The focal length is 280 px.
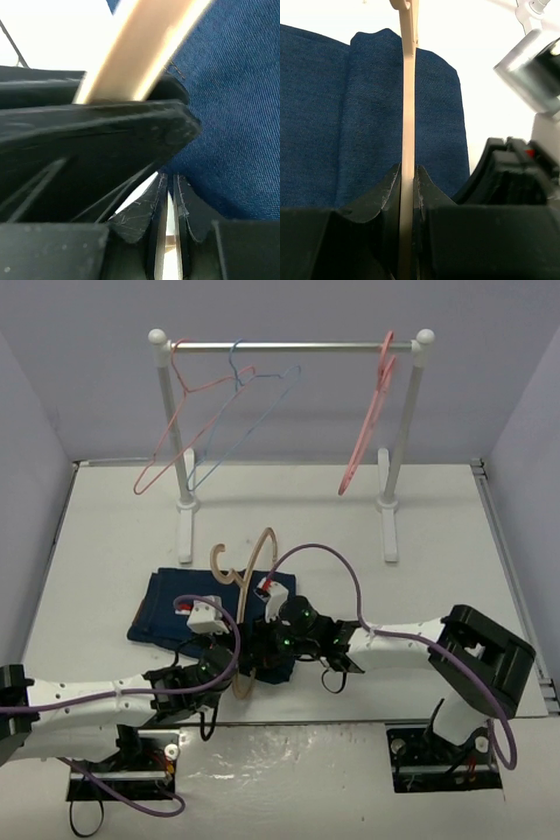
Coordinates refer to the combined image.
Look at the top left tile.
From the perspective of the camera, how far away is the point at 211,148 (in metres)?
0.161

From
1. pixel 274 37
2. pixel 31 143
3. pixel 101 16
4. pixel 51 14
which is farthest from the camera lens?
pixel 51 14

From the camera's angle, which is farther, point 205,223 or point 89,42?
point 89,42

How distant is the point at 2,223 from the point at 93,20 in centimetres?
27.6

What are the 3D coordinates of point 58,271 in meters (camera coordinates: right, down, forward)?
(-0.009, 0.016, 0.033)

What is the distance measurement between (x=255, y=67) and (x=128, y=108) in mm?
107

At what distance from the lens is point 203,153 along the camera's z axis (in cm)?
16.4

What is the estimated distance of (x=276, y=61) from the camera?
0.455ft

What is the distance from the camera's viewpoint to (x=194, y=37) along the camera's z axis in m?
0.173

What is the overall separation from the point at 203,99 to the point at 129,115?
4.18 inches

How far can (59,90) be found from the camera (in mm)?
76

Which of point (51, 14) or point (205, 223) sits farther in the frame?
point (51, 14)

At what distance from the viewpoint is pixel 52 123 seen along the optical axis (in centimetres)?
6.3

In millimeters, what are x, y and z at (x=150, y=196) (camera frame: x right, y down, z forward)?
(4, 22, 108)

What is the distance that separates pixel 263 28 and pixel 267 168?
7.6cm

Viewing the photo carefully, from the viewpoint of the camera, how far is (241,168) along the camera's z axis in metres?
0.150

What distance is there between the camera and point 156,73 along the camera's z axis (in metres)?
0.072

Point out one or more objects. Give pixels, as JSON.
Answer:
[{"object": "hanger", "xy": [151, 24]}]
